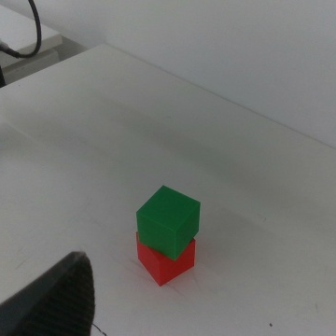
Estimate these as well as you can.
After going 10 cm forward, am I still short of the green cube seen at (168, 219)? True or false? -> true
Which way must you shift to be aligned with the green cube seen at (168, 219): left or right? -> I'm going with left.
